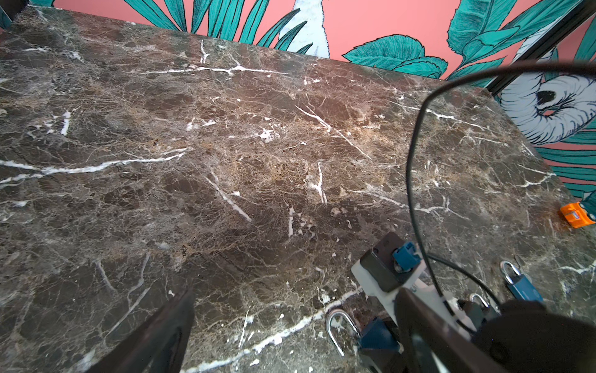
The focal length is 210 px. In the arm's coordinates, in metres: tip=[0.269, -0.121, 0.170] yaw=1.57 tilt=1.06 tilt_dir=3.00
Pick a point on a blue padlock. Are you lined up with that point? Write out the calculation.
Blue padlock: pixel (524, 292)
Spot straight below the gripper: (252, 315)
Gap right in the image ≈ 0.390 m
Gap up in the image ≈ 0.026 m
Image right, in the arm's axes = (cos(yaw), sin(yaw)) = (cos(1.57), sin(1.57)) = (0.001, 1.000)
Image up, in the arm's axes = (-sin(yaw), cos(yaw)) = (-1.000, 0.001)
Move = gap right × image right + gap up × image up = 0.390 × (0.001, 1.000) + 0.026 × (-1.000, 0.001) = (-0.026, 0.390) m
Goal = tip + move = (0.269, -0.121) + (-0.026, 0.390) = (0.243, 0.269) m
Length of the move = √((-0.026)² + 0.390²) = 0.391 m
Lined up (within 0.02 m)? 0.391 ≥ 0.02, so no
